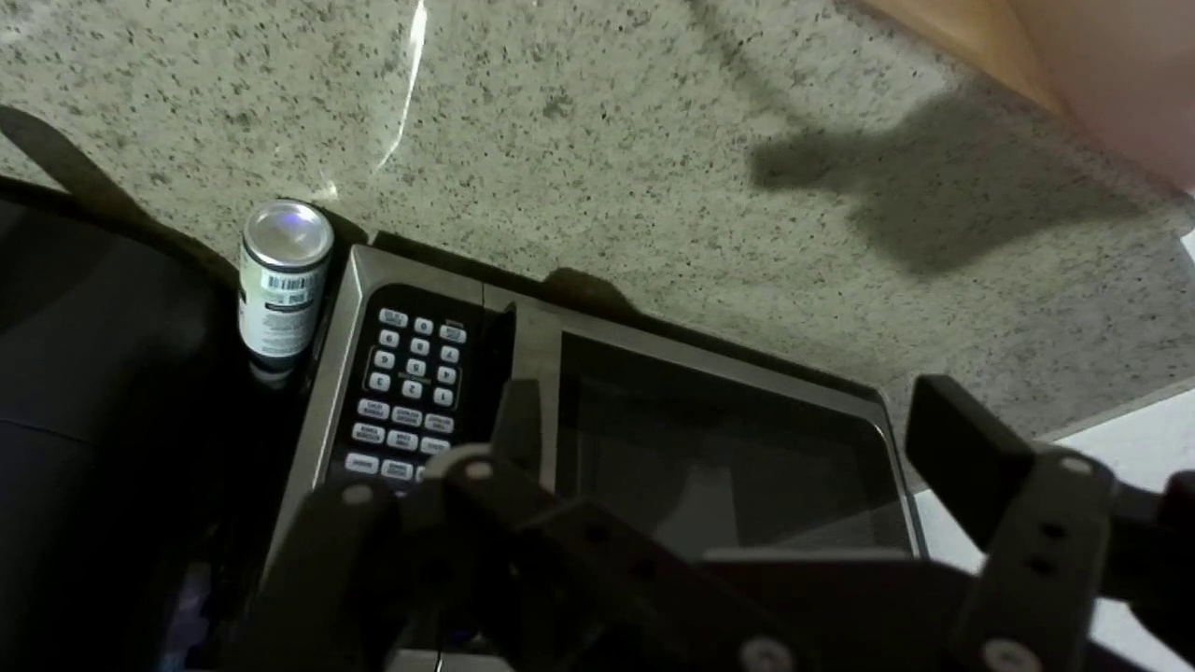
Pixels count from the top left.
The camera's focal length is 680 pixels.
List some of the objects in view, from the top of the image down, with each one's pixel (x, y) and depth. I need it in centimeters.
1. white can: [286, 247], 42.1 cm
2. black appliance: [123, 376], 41.4 cm
3. silver microwave: [703, 444], 49.0 cm

